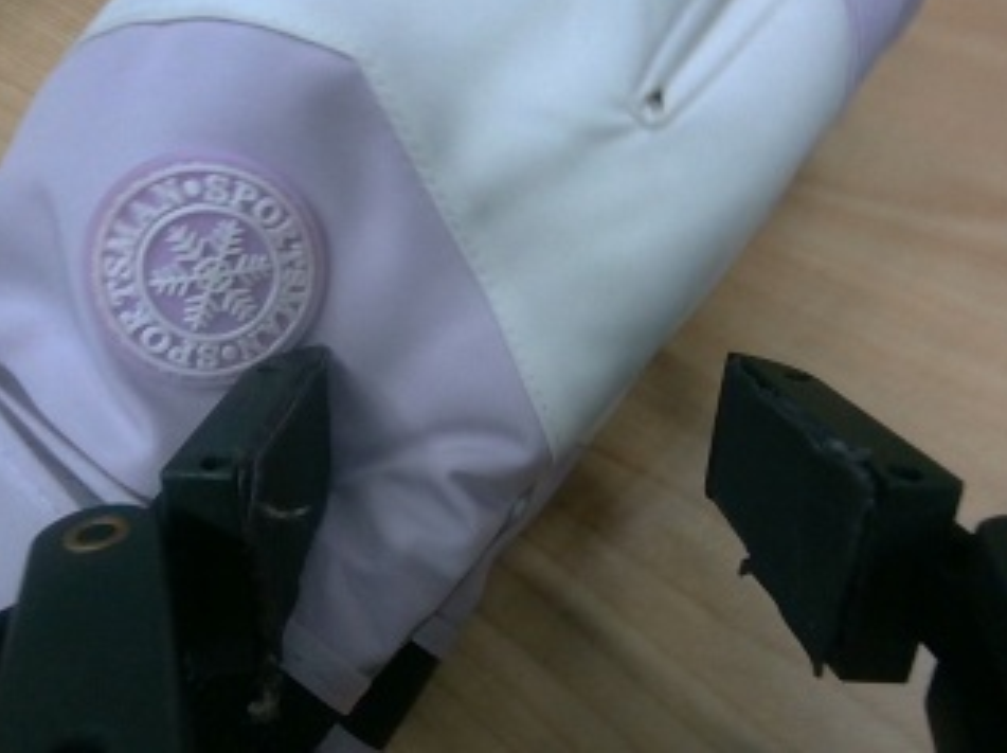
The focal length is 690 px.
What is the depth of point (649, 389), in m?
0.139
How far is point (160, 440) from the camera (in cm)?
9.0
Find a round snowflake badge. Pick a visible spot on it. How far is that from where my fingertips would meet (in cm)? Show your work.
Where the fingertips would meet: at (507, 411), depth: about 11.2 cm
Round snowflake badge: at (204, 268), depth: about 8.7 cm
Forward = object depth - fingertip depth = 8.7 - 11.2 = -2.5 cm
Right of the fingertips: about -4.0 cm
Down from the fingertips: about -2.0 cm
Distance = sqrt(forward^2 + right^2 + down^2) = sqrt((-2.5)^2 + (-4.0)^2 + (-2.0)^2) = 5.1 cm
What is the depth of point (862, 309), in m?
0.142
